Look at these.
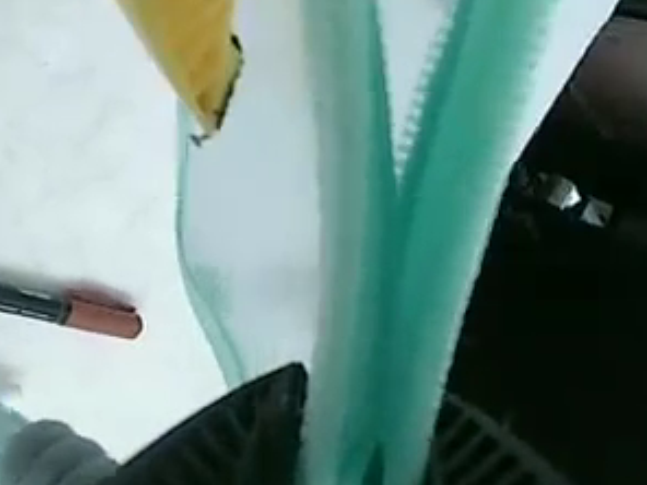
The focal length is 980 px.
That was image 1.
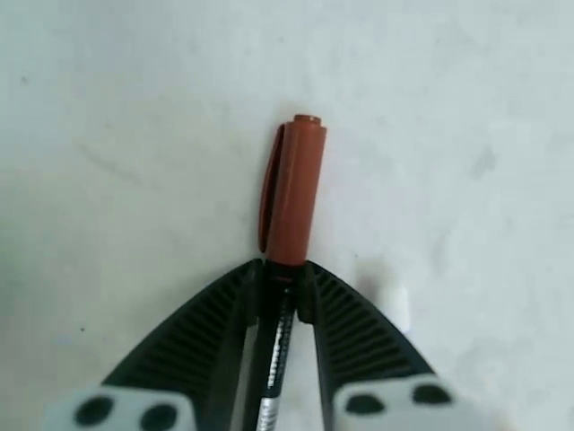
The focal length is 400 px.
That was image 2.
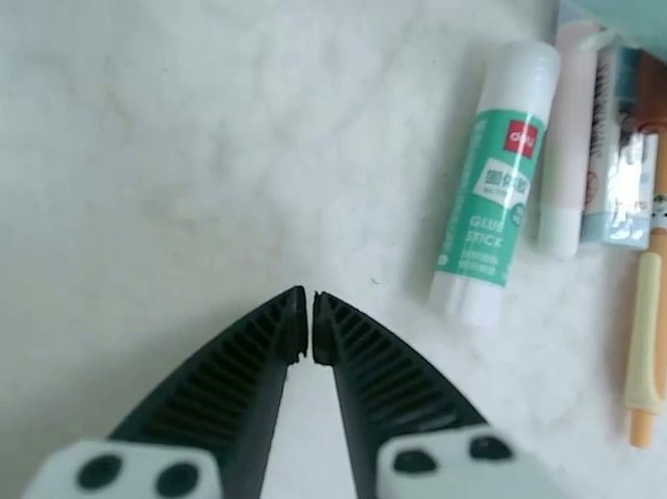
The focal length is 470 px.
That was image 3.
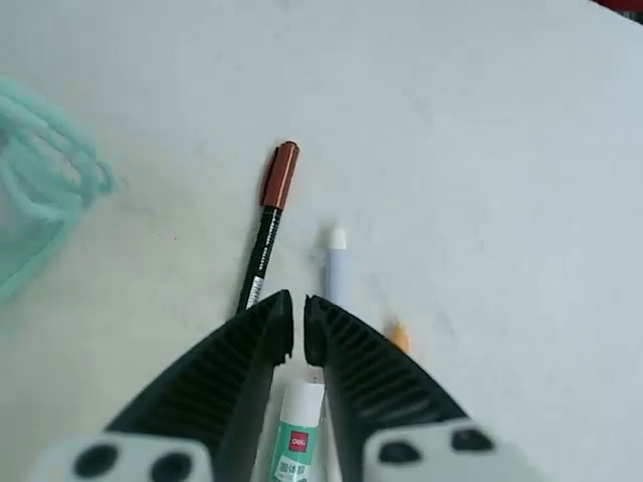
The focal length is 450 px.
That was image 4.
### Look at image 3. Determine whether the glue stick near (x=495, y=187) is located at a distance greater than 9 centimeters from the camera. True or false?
True

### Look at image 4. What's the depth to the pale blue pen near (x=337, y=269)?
25.8 centimeters

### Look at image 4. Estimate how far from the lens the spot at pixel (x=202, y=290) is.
24.7 centimeters

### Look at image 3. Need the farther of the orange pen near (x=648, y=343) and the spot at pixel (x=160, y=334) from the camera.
The orange pen near (x=648, y=343)

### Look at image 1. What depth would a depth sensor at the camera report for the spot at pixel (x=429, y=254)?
11.5 centimeters

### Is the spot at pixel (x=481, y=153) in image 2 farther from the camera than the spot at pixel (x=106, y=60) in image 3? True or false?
False

